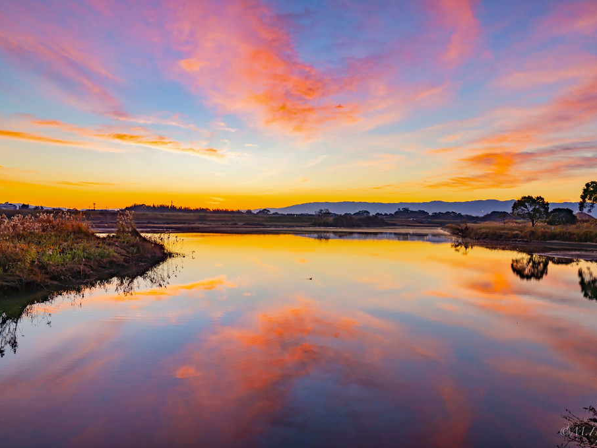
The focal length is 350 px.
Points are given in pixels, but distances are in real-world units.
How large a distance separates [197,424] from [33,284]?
34.8 ft

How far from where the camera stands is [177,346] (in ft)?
23.6

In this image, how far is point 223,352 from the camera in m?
6.84

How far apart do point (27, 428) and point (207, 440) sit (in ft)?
7.59

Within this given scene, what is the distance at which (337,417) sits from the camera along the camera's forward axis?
4.69 meters

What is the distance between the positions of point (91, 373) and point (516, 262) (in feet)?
77.1

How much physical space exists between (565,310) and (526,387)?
681 centimetres

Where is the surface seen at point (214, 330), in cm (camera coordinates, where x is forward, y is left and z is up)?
(819, 197, -251)

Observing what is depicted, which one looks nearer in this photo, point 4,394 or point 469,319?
point 4,394

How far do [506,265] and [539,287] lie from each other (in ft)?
22.3

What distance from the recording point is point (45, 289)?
11.6 m

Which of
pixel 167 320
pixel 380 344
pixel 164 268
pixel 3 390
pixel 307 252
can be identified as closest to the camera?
pixel 3 390

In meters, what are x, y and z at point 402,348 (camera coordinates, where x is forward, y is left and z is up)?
(7.28, -2.20, -2.64)

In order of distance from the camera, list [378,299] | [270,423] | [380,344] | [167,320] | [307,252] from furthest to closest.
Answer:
1. [307,252]
2. [378,299]
3. [167,320]
4. [380,344]
5. [270,423]

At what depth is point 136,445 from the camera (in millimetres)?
4104

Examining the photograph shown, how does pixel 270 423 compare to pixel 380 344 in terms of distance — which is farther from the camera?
pixel 380 344

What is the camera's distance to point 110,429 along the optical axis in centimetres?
439

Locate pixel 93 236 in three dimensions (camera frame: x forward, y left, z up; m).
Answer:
(18.87, 11.05, -0.70)

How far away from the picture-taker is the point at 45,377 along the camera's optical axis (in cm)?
580

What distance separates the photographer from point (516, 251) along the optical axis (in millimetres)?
28561

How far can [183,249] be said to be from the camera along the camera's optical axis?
1031 inches

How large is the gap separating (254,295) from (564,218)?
167ft

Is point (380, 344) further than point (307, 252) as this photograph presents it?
No
